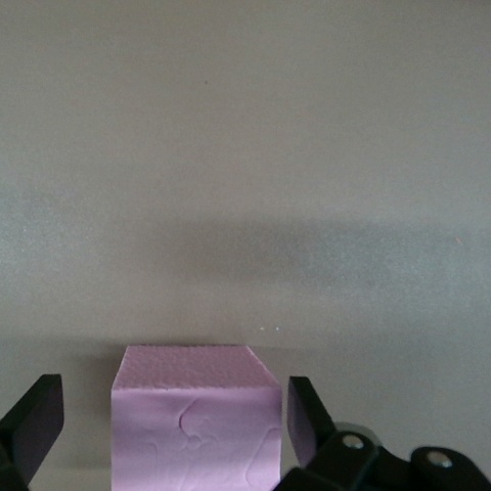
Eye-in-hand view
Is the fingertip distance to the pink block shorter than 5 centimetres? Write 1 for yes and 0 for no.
1
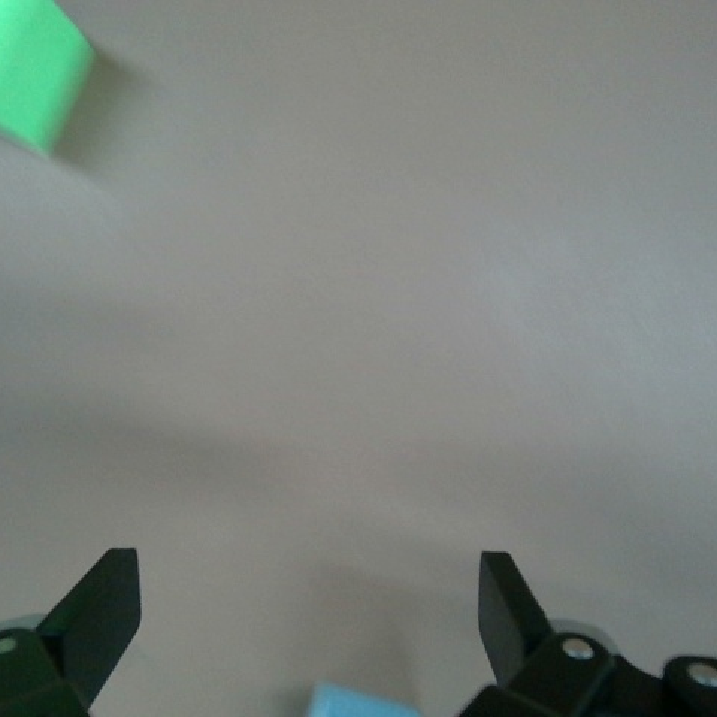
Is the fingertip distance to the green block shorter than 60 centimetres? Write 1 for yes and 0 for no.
1
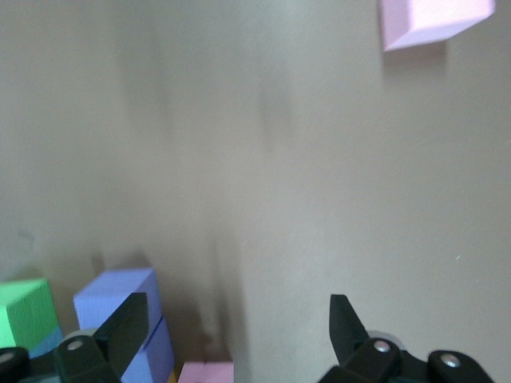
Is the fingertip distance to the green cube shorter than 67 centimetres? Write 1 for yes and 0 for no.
1
